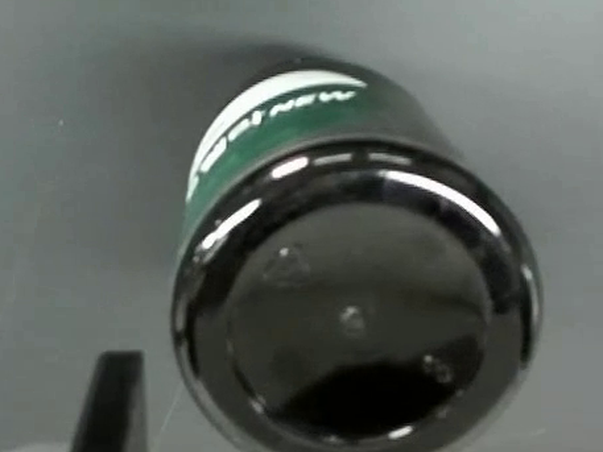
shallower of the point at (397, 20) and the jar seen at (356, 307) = jar seen at (356, 307)
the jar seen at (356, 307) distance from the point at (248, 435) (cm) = 3
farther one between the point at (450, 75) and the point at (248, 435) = point at (450, 75)
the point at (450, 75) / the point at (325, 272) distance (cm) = 12
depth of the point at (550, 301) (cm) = 29
